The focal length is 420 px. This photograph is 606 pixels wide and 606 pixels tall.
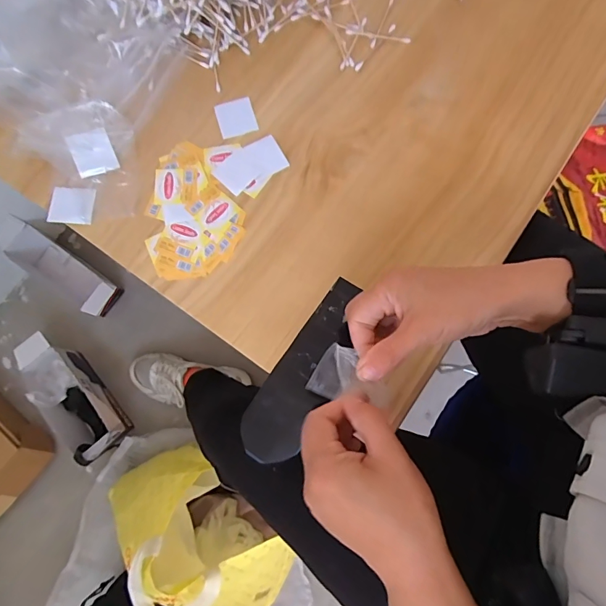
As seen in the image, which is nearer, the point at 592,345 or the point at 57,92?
the point at 592,345

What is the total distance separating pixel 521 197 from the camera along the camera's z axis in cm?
40.3

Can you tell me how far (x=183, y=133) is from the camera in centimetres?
44.4

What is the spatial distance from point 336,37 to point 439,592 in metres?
0.510

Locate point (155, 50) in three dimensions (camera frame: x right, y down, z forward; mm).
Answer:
(-165, -281, 463)

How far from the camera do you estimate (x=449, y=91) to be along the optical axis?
17.47 inches

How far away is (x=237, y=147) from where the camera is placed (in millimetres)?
436

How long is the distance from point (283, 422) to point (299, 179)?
0.780 feet

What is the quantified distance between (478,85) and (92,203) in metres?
0.424

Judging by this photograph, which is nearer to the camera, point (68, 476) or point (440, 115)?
point (440, 115)

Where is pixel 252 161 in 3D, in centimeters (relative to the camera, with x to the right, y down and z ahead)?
(-5.2, -14.6, 42.9)

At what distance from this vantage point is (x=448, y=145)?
428 millimetres

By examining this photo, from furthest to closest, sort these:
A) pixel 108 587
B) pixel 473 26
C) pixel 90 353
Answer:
pixel 90 353
pixel 108 587
pixel 473 26

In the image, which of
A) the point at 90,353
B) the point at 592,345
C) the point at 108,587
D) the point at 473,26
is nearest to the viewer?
the point at 592,345

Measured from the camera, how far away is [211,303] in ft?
1.289

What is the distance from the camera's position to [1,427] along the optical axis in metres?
0.816

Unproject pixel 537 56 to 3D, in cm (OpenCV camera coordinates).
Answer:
(25.4, -26.7, 44.9)

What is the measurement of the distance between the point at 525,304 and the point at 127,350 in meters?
0.875

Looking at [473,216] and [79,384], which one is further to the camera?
[79,384]

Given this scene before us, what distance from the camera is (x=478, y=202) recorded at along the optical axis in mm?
406

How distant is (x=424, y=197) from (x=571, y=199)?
0.751 m

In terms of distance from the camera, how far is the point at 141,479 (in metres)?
0.696

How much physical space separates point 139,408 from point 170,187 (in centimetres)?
66.4
